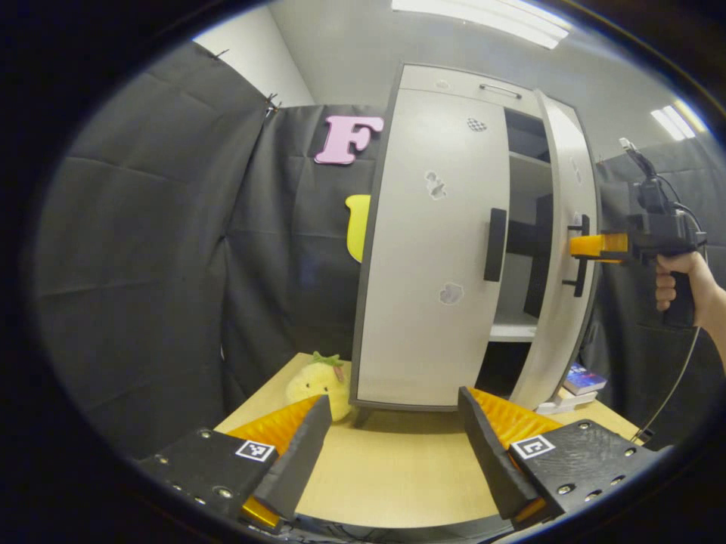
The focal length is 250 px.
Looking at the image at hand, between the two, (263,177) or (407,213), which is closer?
(407,213)

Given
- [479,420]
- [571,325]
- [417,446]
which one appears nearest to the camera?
[479,420]

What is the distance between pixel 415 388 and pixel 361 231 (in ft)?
2.269

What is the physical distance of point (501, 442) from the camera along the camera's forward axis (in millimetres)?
70

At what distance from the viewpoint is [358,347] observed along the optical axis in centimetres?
47.0

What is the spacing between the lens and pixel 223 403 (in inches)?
29.56

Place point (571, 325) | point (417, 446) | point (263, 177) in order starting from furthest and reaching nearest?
point (263, 177) > point (417, 446) > point (571, 325)

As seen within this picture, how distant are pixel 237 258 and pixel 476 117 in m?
0.982

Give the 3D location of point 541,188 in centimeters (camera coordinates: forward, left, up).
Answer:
(52.4, -51.0, 28.4)

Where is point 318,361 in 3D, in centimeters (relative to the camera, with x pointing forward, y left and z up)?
(59.1, 12.4, -26.6)

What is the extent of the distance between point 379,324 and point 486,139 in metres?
0.494

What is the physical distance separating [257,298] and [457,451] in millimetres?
929

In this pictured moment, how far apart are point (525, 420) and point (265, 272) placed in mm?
979

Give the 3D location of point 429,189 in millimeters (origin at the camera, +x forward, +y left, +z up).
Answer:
(417, -122, 178)

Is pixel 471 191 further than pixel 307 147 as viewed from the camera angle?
No

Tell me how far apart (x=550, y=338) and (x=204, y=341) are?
103.7cm

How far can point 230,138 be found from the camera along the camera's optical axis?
766 millimetres

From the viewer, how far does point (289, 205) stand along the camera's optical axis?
962 millimetres

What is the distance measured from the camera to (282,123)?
3.109 feet

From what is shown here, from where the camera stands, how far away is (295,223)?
958 millimetres

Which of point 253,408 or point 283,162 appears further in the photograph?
point 283,162

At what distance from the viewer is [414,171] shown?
0.417m

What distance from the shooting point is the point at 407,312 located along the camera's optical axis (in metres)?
0.449
